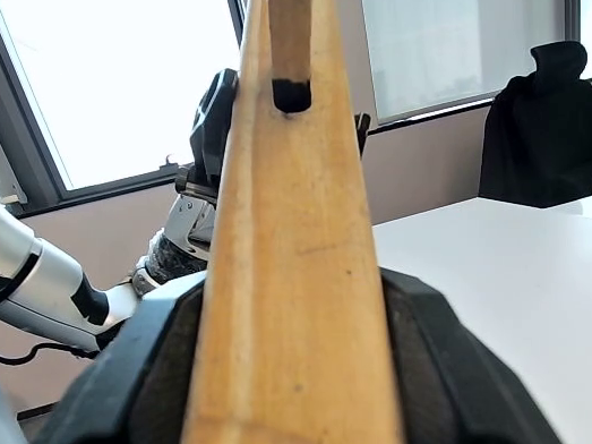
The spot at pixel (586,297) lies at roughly 0.413 m from the camera.
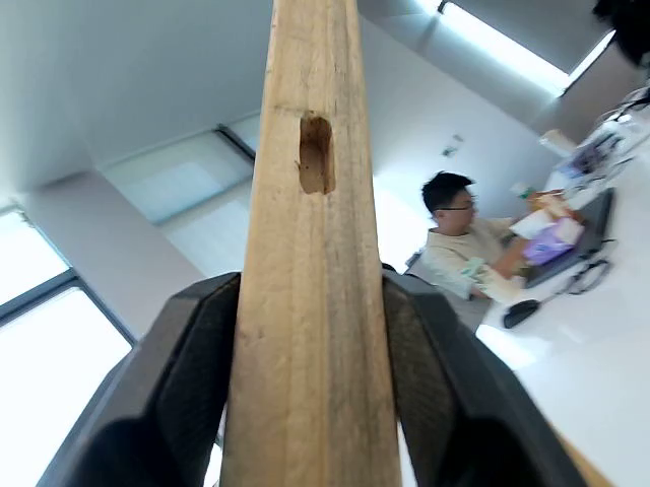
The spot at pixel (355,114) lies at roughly 0.103 m from the camera.
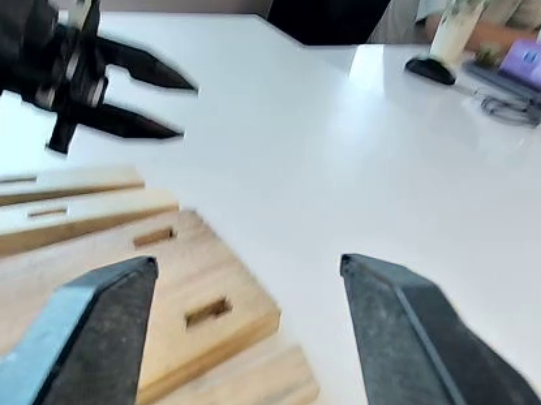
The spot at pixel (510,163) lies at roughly 0.605 m from the camera.
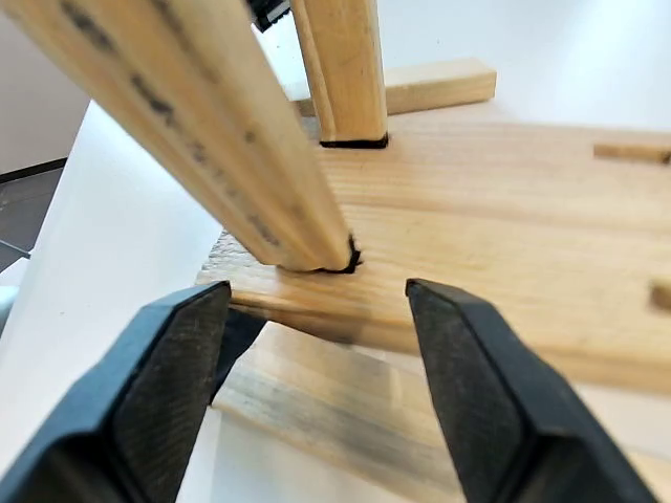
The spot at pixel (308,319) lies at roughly 0.132 m from the camera.
